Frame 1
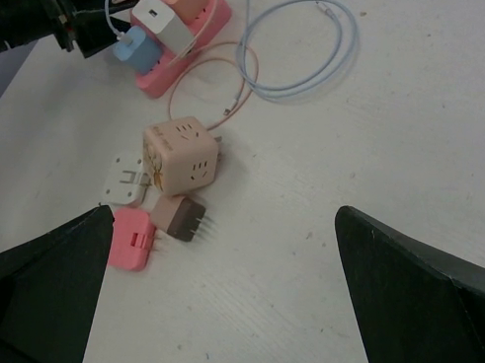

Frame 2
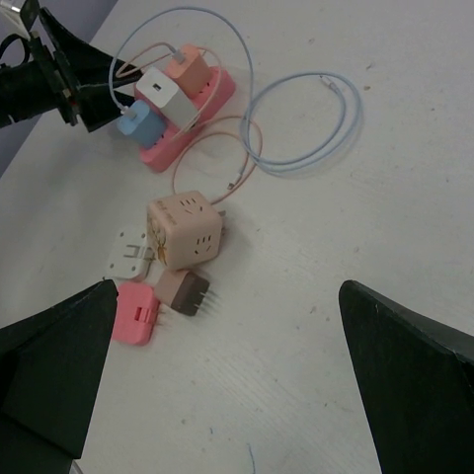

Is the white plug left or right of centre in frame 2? Left
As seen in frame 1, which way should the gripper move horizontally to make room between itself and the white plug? Right
